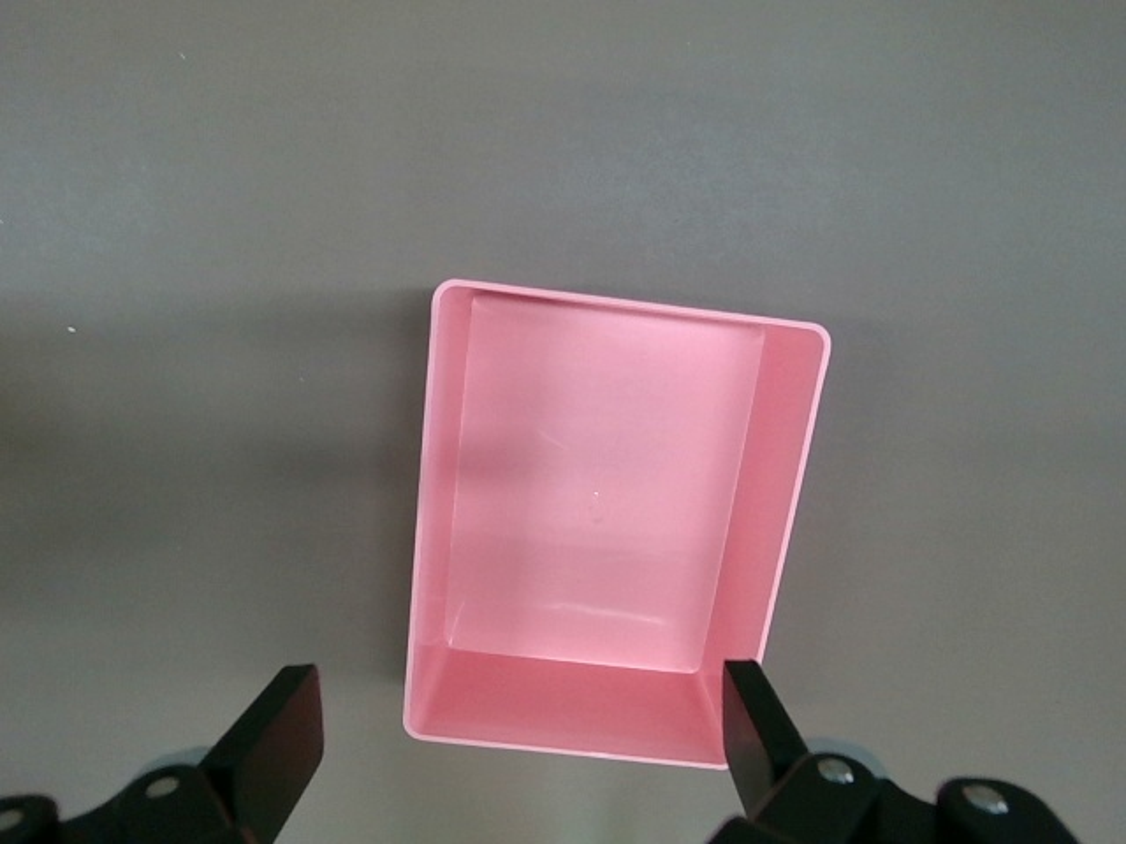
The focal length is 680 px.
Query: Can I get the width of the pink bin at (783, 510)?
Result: 9.4 inches wide.
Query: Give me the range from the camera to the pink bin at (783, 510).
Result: Approximately 17.3 inches.
